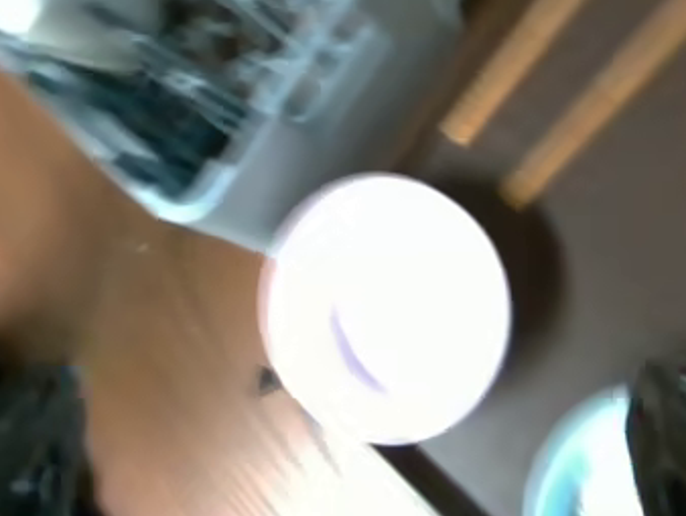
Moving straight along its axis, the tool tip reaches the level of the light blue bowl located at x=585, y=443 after 6 inches.
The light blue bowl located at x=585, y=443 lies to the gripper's right.
